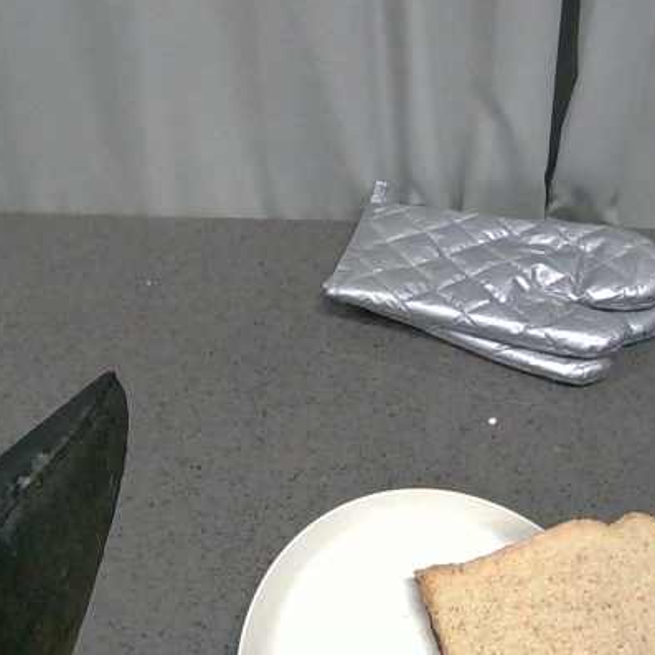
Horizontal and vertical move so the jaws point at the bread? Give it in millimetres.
118 mm to the right and 226 mm down.
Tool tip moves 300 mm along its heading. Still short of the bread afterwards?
No
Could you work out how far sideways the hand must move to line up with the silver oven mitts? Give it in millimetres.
127 mm to the right, approximately.
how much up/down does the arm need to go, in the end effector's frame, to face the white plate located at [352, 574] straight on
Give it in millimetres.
Offset is 252 mm down.
